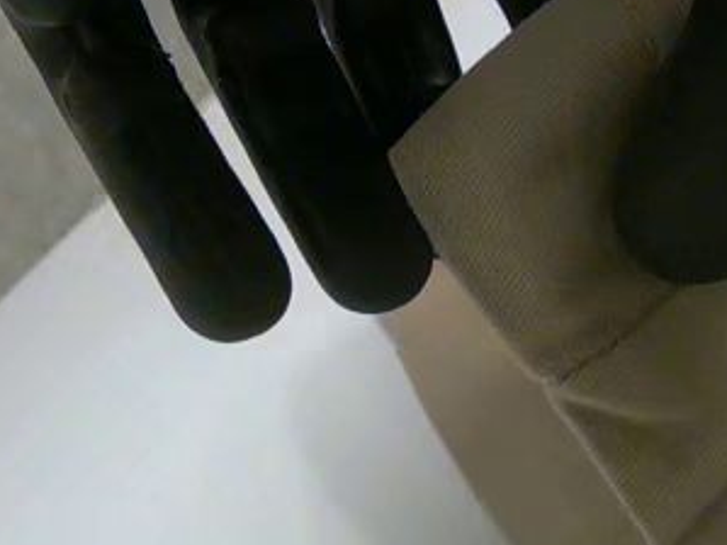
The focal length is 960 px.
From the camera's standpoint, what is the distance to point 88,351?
468 mm

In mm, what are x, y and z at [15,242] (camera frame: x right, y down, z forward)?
(-206, -17, 602)

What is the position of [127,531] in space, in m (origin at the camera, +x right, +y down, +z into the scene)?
(-0.081, 0.090, 0.338)

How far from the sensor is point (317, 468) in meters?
0.296

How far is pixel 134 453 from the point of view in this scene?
37.3 centimetres

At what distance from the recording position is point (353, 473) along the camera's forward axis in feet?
0.931

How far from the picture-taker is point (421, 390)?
0.956 ft

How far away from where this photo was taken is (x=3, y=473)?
1.416ft

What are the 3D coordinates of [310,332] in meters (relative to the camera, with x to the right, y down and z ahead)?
(-0.018, 0.022, 0.353)

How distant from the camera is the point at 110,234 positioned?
0.563m

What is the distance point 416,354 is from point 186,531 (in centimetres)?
9.5

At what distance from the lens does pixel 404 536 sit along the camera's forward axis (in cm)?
25.2

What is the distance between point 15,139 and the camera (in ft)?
1.923
